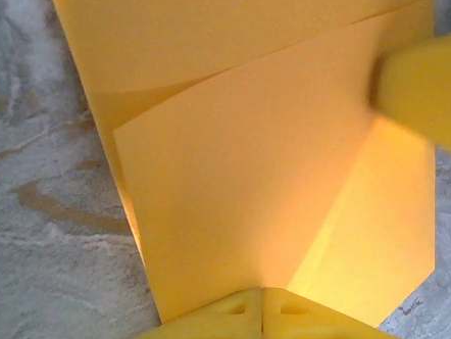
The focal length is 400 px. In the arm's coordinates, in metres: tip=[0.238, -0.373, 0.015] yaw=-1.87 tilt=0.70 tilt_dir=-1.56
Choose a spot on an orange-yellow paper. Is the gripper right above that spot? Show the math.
Orange-yellow paper: at (248, 68)
Going straight down, the gripper lands at: (255, 309)
Offset right in the image ~ -0.003 m
Offset up in the image ~ 0.055 m
Image right, in the arm's axes = (cos(yaw), sin(yaw)) = (cos(-1.87), sin(-1.87)) = (-0.295, -0.956)
Image up, in the arm's axes = (-sin(yaw), cos(yaw)) = (0.956, -0.295)
Move = offset right * image right + offset up * image up = -0.003 * (-0.295, -0.956) + 0.055 * (0.956, -0.295) = (0.053, -0.013) m
Goal = tip + move = (0.238, -0.373) + (0.053, -0.013) = (0.291, -0.386) m
Distance to move = sqrt(0.053**2 + (-0.013)**2) = 0.055 m
Lined up (within 0.02 m)? 0.055 >= 0.02, so no
